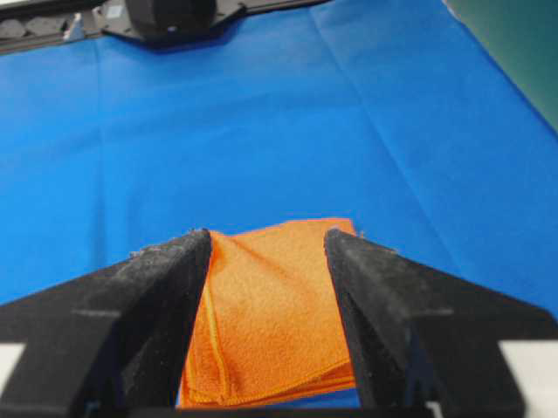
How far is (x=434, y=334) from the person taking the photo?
8.1cm

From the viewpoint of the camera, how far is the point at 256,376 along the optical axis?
1.236 ft

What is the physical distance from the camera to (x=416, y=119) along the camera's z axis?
0.583m

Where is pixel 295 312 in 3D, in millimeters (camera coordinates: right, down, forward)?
(12, 75, 407)

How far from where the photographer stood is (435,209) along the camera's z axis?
489 millimetres

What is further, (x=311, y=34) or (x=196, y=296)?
(x=311, y=34)

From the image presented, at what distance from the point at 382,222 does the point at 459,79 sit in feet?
0.792

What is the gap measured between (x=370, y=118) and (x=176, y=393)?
0.502 metres

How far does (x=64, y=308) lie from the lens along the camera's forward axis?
9.1 cm

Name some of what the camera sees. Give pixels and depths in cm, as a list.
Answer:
- towel (266, 315): 40.8 cm

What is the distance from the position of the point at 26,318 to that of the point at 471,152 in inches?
20.02

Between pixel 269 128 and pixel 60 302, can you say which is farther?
pixel 269 128

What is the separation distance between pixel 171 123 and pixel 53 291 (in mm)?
534

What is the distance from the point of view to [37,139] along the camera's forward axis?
0.616m

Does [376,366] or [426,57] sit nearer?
[376,366]

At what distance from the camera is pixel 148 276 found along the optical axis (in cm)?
10.9

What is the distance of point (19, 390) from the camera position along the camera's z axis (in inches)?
3.03

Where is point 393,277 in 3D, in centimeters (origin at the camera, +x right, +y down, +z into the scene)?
(2.1, 1.3, 10.7)
